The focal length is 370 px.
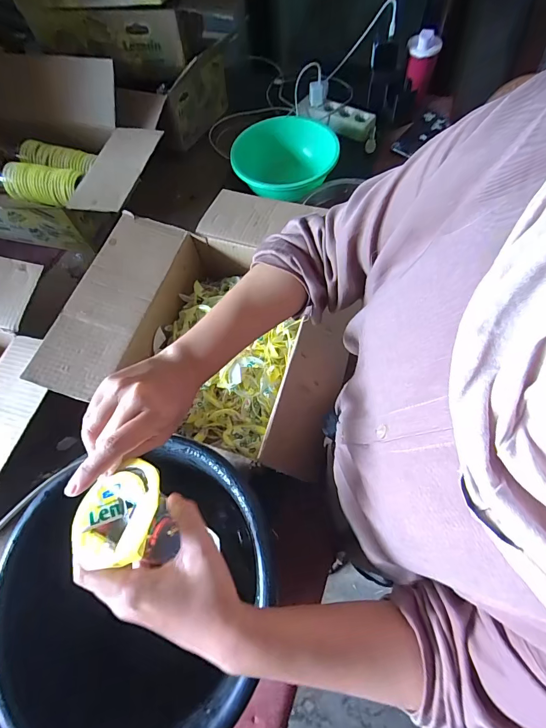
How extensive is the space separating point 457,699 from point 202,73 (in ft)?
3.840

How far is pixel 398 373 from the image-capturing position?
265 mm

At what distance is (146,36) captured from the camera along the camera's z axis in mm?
796

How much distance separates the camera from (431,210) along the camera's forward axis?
261 mm

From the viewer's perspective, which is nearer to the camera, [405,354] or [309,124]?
[405,354]

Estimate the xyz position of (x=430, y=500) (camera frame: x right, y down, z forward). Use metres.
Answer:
(0.099, 0.085, 0.229)

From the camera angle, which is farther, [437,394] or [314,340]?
[314,340]

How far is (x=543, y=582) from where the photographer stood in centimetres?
17.7

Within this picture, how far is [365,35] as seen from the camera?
0.944 meters

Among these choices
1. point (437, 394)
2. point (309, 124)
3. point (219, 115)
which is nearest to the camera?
point (437, 394)

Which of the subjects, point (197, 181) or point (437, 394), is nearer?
point (437, 394)

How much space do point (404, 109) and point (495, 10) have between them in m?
0.720

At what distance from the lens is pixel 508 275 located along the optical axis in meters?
0.189

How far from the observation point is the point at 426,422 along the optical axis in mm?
241

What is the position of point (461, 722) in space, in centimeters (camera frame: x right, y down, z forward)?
(12.7, 24.2, 24.6)

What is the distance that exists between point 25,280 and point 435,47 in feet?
3.416

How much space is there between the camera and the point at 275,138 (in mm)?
830

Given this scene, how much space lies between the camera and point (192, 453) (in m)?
0.393

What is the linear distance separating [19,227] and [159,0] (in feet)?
1.776

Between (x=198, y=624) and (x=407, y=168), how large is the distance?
363 mm

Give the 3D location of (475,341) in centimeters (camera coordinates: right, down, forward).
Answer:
(10.9, -1.2, 19.7)

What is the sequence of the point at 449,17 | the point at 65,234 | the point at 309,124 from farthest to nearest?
the point at 449,17, the point at 309,124, the point at 65,234

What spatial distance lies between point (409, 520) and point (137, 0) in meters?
1.018
